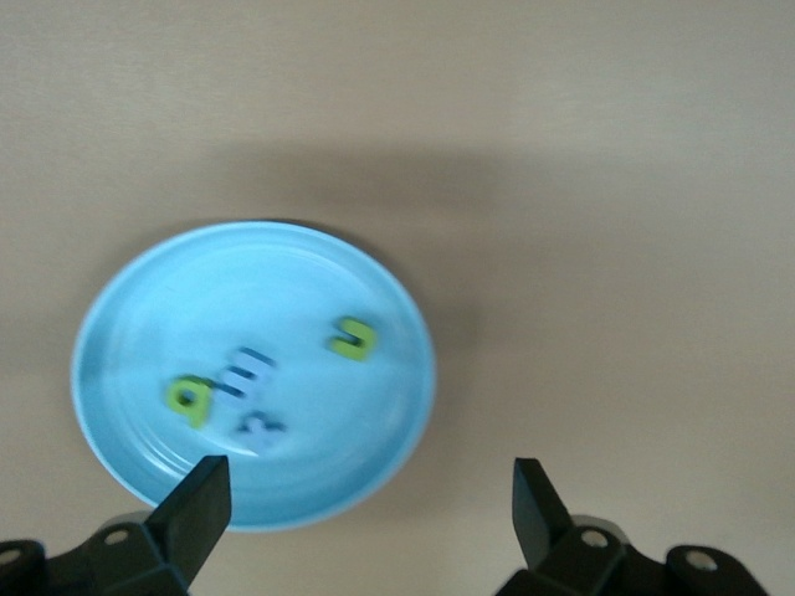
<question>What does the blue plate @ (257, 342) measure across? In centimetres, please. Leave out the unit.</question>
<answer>19.9</answer>
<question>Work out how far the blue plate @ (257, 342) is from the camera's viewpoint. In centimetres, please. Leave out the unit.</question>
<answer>29.2</answer>
